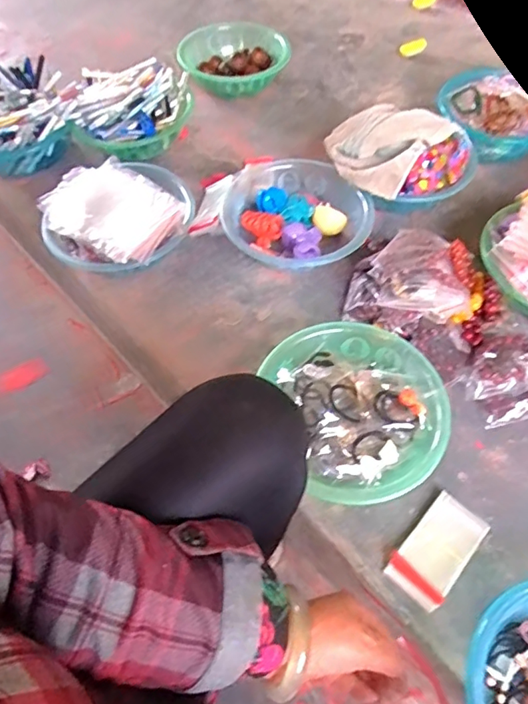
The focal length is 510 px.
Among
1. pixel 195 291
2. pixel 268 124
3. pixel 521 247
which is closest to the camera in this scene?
pixel 521 247

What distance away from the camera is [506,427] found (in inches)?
26.26

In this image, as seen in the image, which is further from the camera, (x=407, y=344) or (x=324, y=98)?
(x=324, y=98)

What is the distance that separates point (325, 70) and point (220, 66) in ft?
0.755

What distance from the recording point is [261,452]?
0.422 m

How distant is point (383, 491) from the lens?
0.569 metres

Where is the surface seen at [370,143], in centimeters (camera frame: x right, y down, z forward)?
(17.0, -33.4, 81.0)

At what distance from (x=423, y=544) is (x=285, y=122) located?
0.836m

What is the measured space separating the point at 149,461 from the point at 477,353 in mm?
482

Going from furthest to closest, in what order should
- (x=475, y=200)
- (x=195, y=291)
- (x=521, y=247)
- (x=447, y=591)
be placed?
(x=475, y=200), (x=195, y=291), (x=521, y=247), (x=447, y=591)

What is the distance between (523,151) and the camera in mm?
929

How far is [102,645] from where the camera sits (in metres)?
0.305

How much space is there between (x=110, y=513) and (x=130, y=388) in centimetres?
60.8

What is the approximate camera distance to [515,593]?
504 millimetres

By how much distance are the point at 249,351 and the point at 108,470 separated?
0.365 m

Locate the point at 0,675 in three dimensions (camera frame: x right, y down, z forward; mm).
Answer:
(-107, 132, 206)

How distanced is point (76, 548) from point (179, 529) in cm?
7.7

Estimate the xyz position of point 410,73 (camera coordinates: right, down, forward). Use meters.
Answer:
(0.321, -0.609, 1.106)

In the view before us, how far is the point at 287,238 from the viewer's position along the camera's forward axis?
798mm

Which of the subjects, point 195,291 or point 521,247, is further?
point 195,291

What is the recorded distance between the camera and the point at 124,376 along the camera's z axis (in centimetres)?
94.2

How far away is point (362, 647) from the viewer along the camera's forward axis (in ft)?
1.171

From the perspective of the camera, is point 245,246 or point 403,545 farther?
point 245,246
